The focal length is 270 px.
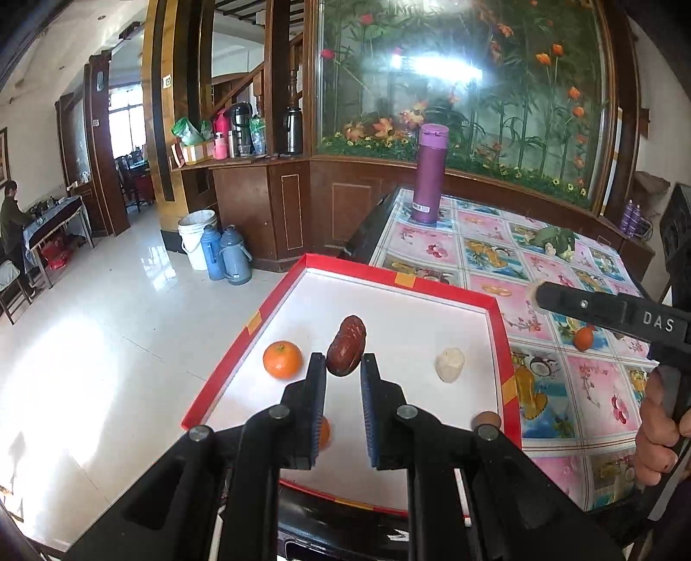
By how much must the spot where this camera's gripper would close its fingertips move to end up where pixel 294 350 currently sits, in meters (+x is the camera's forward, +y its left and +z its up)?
(0.087, 0.041, -0.015)

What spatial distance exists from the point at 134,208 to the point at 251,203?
3340 mm

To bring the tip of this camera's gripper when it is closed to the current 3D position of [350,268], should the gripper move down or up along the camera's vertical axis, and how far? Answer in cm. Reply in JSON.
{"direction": "up", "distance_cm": 6.5}

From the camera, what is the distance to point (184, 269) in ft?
5.762

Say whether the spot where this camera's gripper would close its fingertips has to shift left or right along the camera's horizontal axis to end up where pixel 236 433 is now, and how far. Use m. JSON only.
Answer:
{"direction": "left", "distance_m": 0.032}

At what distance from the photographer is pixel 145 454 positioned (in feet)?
2.293

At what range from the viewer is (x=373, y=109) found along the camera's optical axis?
1163 millimetres

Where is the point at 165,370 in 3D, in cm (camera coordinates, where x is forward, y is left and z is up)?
(105.0, 86.8, -38.2)

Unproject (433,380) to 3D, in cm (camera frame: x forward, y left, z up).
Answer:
(23.3, -8.6, -8.4)

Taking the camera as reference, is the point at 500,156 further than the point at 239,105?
No

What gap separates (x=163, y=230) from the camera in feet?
6.147

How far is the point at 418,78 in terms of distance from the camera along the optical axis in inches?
39.10

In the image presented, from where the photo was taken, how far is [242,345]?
23.0cm

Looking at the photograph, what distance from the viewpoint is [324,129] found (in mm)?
1306

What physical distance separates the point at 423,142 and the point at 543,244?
368 mm

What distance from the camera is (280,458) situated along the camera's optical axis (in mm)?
62

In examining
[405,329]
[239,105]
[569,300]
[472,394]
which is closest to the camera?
[569,300]

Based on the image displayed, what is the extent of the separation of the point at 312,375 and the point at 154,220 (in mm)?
3543

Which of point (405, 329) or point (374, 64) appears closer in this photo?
point (405, 329)

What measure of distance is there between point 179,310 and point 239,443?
1.647 metres

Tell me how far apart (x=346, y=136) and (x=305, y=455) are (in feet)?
5.012

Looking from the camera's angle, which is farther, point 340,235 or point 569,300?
point 340,235

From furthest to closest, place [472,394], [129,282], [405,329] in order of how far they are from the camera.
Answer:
[129,282] > [405,329] > [472,394]

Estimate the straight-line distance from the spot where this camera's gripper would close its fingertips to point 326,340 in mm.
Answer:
135

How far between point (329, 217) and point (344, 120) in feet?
1.929

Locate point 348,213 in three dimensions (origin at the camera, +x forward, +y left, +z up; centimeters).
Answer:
(149.1, -3.3, 45.2)

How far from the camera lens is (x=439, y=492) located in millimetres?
44
